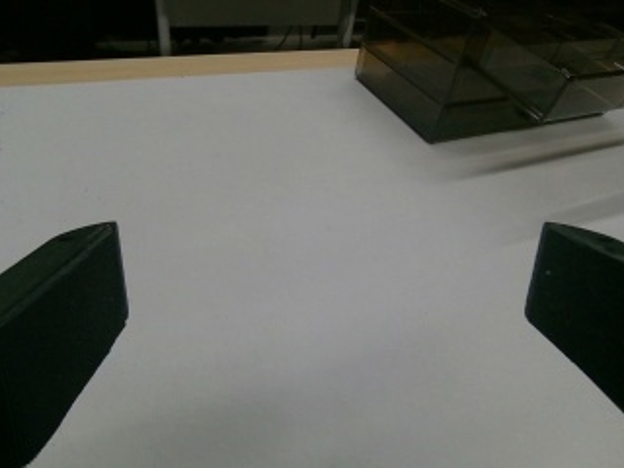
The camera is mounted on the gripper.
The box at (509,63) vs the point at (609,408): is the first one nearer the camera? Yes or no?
no
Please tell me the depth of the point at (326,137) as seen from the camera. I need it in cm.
35.5 centimeters
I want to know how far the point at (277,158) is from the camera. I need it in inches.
12.7 inches
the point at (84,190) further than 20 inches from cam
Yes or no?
no
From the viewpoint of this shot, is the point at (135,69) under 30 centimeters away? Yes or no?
no
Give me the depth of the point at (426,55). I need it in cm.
34.6 centimeters
